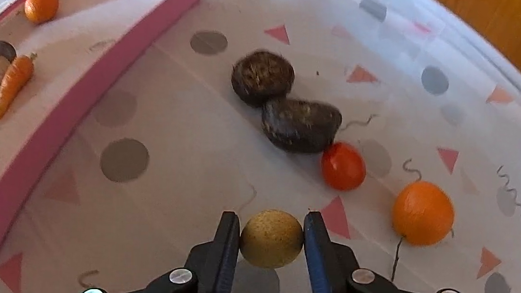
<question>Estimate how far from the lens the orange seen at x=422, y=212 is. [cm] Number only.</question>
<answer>15</answer>
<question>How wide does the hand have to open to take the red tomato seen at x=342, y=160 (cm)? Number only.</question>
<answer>3</answer>
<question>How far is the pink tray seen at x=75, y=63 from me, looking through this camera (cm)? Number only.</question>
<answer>20</answer>
